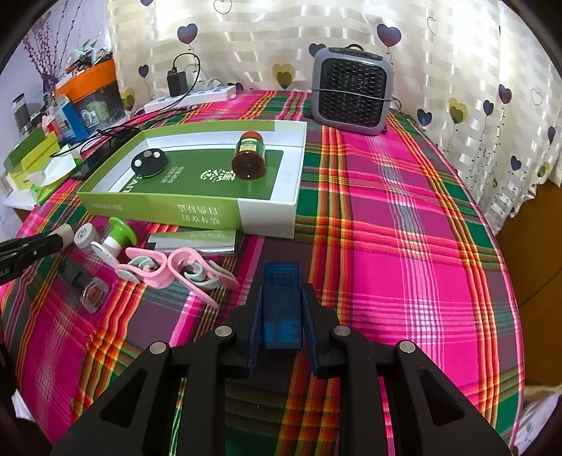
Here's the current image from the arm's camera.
> How far from the camera would you say pixel (296,332) is?
(A) 0.104 m (B) 0.051 m
A
> Guess how far pixel (187,212) is from the lens.
(A) 0.096 m (B) 0.153 m
B
> please estimate depth for pixel (183,283)
(A) 0.077 m (B) 0.123 m
B
> How far is pixel (187,217) from me, looking through this camera?
(A) 0.158 m (B) 0.251 m (C) 0.399 m
A
> What depth would a depth sensor at the camera report for pixel (421,303)?
(A) 0.801 m (B) 0.429 m (C) 0.230 m (D) 0.123 m
D
